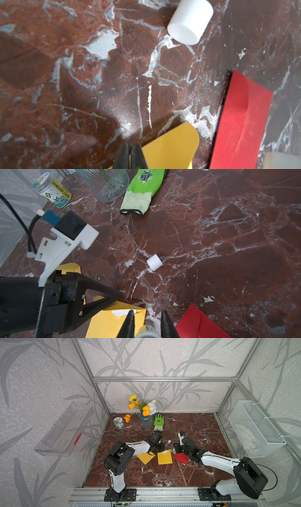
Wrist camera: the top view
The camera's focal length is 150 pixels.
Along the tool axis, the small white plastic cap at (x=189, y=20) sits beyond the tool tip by 4 centimetres.
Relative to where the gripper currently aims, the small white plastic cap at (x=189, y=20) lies 4 centimetres right and 7 centimetres up.
